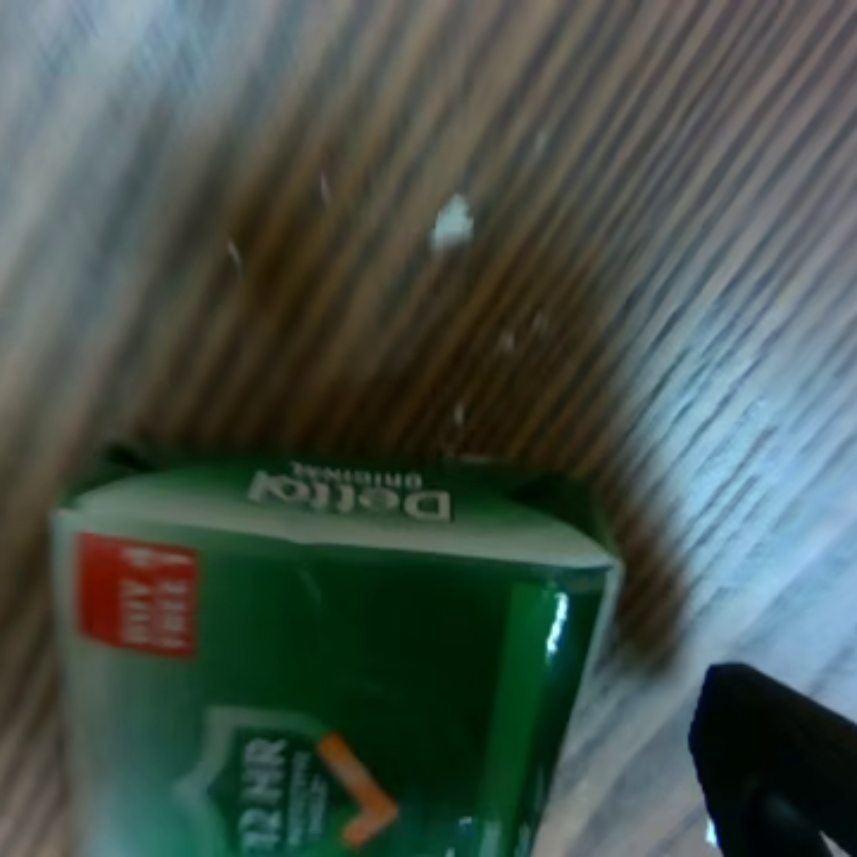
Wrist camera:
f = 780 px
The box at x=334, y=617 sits 0.031 m from the gripper's fingertips.
